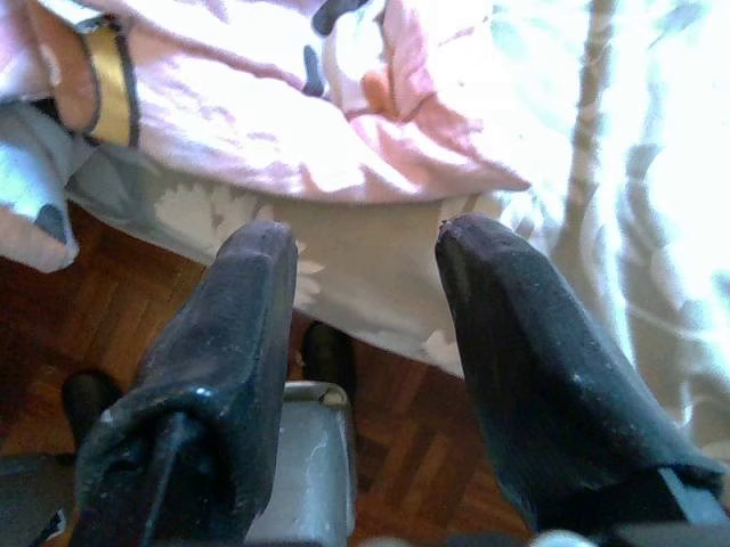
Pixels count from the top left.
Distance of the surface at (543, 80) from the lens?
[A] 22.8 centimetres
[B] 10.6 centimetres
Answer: A
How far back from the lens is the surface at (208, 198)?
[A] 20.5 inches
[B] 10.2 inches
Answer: B
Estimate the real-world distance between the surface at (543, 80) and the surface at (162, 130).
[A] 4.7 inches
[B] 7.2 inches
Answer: B
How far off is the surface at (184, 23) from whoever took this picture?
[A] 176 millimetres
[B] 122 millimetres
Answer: A
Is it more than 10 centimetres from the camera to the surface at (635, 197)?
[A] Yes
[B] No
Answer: A
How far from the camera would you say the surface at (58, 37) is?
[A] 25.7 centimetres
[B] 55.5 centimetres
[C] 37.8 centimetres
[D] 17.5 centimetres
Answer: D
